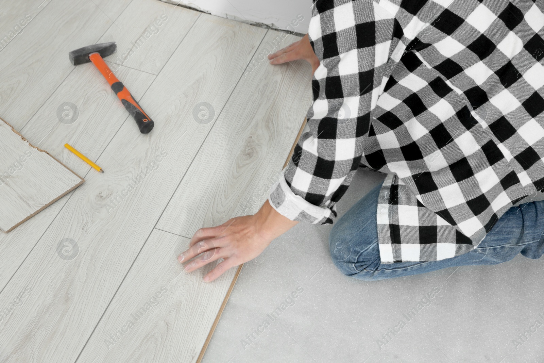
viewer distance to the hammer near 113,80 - 1412 mm.
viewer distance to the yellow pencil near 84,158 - 1293 mm.
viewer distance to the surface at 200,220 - 1253 mm.
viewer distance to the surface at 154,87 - 1443 mm.
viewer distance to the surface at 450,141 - 983 mm.
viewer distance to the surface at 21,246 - 1197 mm.
